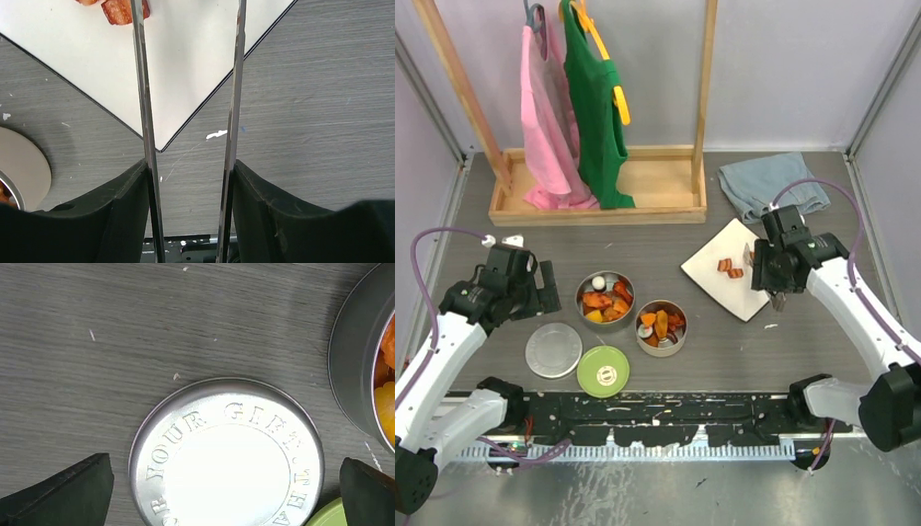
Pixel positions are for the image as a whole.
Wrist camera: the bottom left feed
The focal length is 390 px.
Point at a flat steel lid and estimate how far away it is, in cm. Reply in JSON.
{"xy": [226, 467], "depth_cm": 25.7}
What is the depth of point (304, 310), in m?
0.245
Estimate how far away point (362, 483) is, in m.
0.125
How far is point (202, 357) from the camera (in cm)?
24.8
